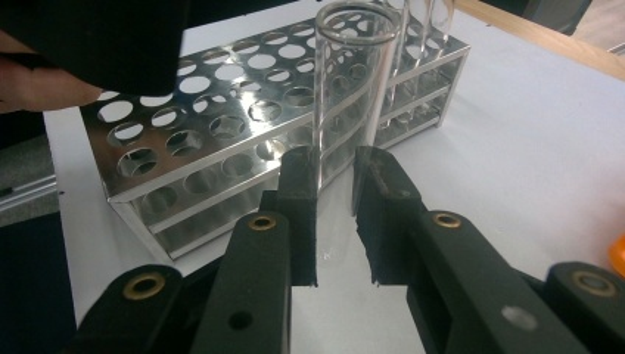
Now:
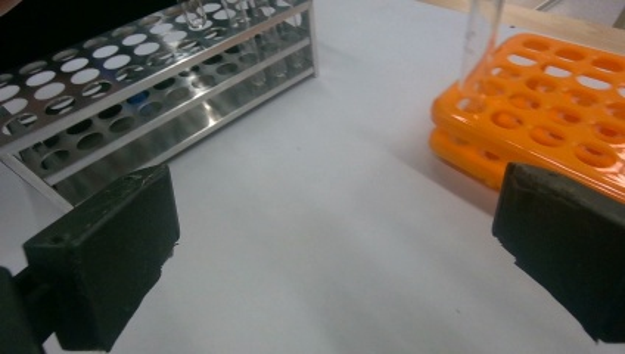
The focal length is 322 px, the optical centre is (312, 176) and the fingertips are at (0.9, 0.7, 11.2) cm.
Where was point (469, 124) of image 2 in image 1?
out of view
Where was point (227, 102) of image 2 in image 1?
[347, 150]
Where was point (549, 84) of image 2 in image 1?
out of view
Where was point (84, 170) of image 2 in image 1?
[186, 220]
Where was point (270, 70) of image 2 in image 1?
[397, 116]
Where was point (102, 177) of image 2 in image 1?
[199, 227]
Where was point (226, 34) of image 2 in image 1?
[365, 75]
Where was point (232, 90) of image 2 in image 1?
[353, 136]
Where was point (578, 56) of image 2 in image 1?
out of view
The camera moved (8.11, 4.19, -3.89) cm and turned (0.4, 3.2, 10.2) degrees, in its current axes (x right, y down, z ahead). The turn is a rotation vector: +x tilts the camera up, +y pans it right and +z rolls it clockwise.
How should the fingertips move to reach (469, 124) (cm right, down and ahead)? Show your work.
Same point in image 1: out of view, so can't triangulate
Depth ≈ 19.2 cm
Right of the camera = (x - centre x) * depth / focal length = (469 - 312) * 19.2 / 322 = 9.4 cm
Down from the camera = (y - centre y) * depth / focal length = (124 - 176) * 19.2 / 322 = -3.1 cm
From the fingertips = (right, down, depth) - fingertips = (9.4, -3.1, 19.2) - (0.9, 0.7, 11.2) = (8.5, -3.8, 8.0) cm
If I closed now, would that point be between the fingertips? no
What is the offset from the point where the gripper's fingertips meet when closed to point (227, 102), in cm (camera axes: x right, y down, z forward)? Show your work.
Same point in image 1: (347, 150)
Lens distortion: small
Corrected for the turn = (347, 150) rotated by (-0.4, -3.2, -10.2) degrees = (324, 148)
Parallax in x = 324 - 227 = 97 px
Pixels from centre = 324 - 312 = 12 px
Depth = (focal length * move right - pixels from centre * move ahead) / parallax = (322 * 8.11 - 12 * (-3.89)) / 97 = (2611.42 - (-46.68)) / 97 = 2658.1 / 97 = 27.4 cm
Right of the camera = (x - centre x) * depth / focal length = (227 - 312) * 27.4 / 322 = -7.2 cm
Down from the camera = (y - centre y) * depth / focal length = (102 - 176) * 27.4 / 322 = -6.3 cm
From the fingertips = (right, down, depth) - fingertips = (-7.2, -6.3, 27.4) - (0.9, 0.7, 11.2) = (-8.1, -7.0, 16.2) cm
If I closed now, would that point be between the fingertips? no
